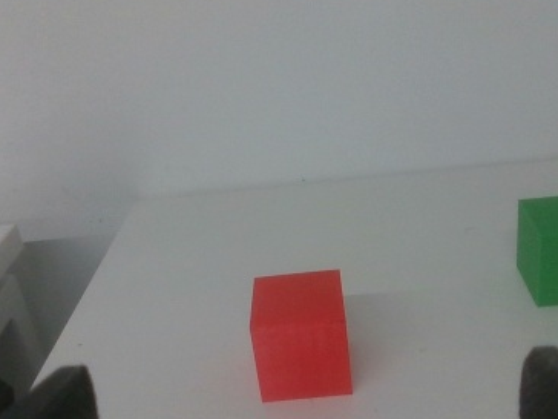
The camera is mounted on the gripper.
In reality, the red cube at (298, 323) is 5 centimetres wide.
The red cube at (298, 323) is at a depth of 36 centimetres.
